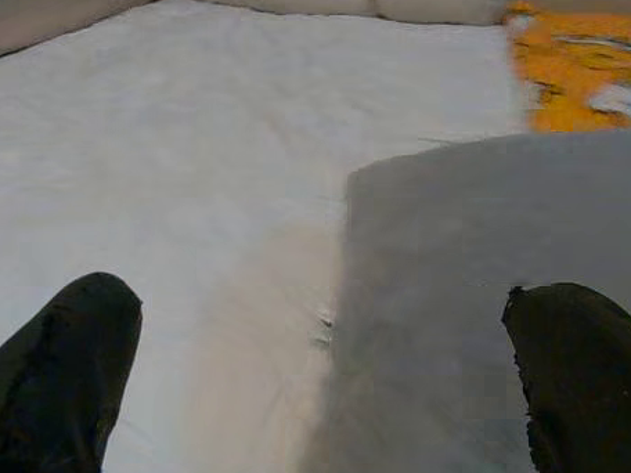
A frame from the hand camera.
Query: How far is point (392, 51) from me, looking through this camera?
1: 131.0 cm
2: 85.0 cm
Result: 2: 85.0 cm
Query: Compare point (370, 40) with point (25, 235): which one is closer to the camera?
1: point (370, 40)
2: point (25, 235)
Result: 2: point (25, 235)
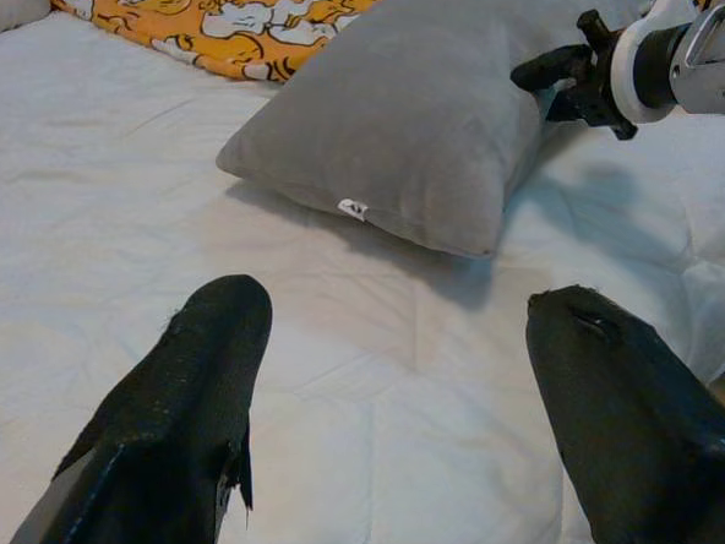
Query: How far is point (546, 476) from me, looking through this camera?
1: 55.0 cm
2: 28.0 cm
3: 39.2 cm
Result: 2: 28.0 cm
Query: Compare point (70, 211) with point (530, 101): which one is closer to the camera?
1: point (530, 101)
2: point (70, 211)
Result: 1: point (530, 101)
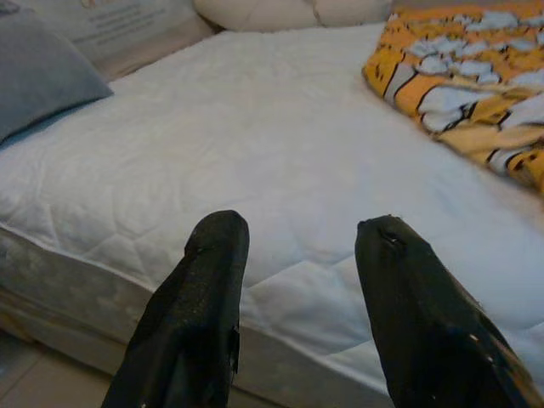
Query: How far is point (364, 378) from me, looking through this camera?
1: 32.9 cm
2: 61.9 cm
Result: 1: 32.9 cm
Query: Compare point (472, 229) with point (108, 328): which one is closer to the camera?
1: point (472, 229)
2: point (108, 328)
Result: 1: point (472, 229)
